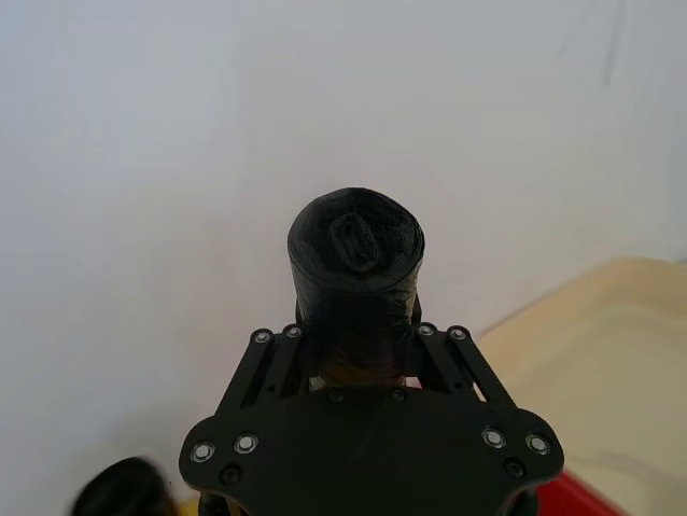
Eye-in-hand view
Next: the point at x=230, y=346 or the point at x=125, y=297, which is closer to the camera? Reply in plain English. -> Comparing the point at x=230, y=346 with the point at x=125, y=297, the nearer to the camera is the point at x=125, y=297.
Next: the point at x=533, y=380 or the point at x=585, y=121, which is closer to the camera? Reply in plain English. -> Comparing the point at x=533, y=380 with the point at x=585, y=121, the nearer to the camera is the point at x=585, y=121.
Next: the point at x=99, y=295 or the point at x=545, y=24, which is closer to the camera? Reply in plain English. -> Comparing the point at x=99, y=295 with the point at x=545, y=24, the nearer to the camera is the point at x=99, y=295.
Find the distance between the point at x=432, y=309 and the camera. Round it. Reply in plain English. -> From the viewpoint of this photo, the point at x=432, y=309 is 41 centimeters away.
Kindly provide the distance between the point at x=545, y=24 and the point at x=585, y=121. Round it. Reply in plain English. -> The estimated distance from the point at x=585, y=121 to the point at x=545, y=24 is 12 centimeters.
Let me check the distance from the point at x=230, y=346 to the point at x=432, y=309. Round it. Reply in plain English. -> The point at x=230, y=346 and the point at x=432, y=309 sit about 20 centimeters from each other.
